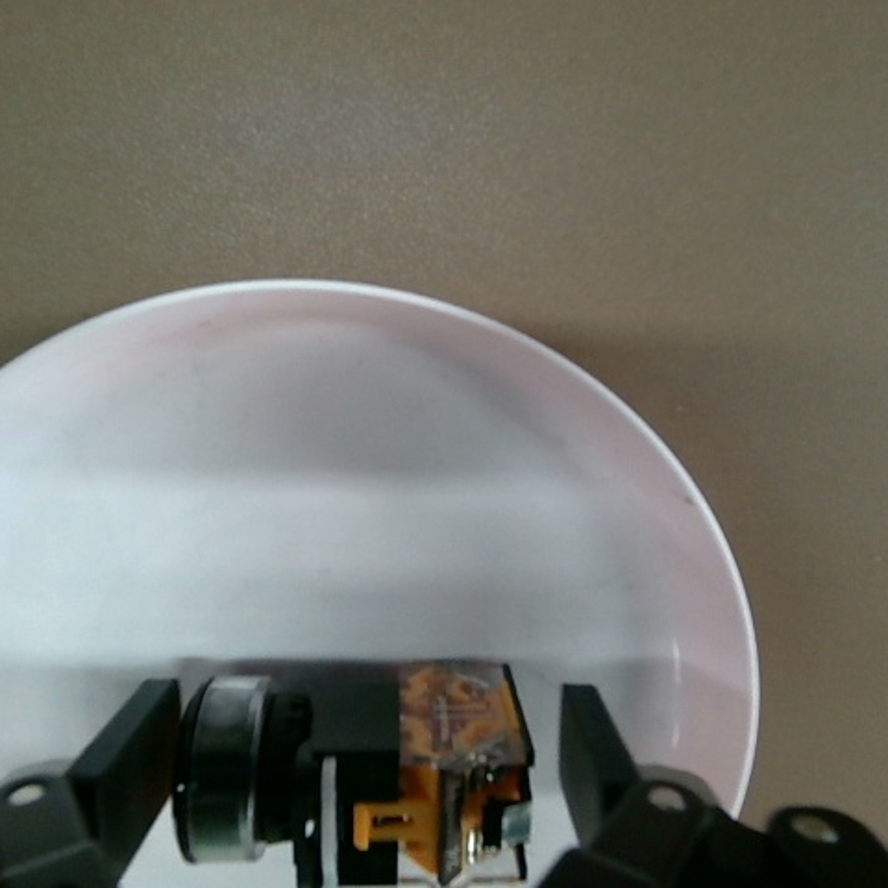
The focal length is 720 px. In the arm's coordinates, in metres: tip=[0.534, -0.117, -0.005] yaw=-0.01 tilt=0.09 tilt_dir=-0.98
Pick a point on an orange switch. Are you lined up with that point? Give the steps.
Orange switch: at (430, 776)
Spot straight below the gripper: (377, 707)
Gap right in the picture ≈ 0.009 m
Gap up in the picture ≈ 0.006 m (as if seen from straight overhead; perspective puts the point's pixel below the landing spot)
Picture right, in the arm's axes = (cos(yaw), sin(yaw)) = (cos(-0.01), sin(-0.01)) = (1.000, -0.010)
Picture up, in the arm's axes = (-sin(yaw), cos(yaw)) = (0.010, 1.000)
Move = gap right * picture right + gap up * picture up = 0.009 * (1.000, -0.010) + 0.006 * (0.010, 1.000) = (0.009, 0.006) m
New position = tip + move = (0.534, -0.117) + (0.009, 0.006) = (0.543, -0.111) m
Distance to move = sqrt(0.009^2 + 0.006^2) = 0.011 m
Lined up (within 0.02 m)? 0.011 < 0.02, so yes
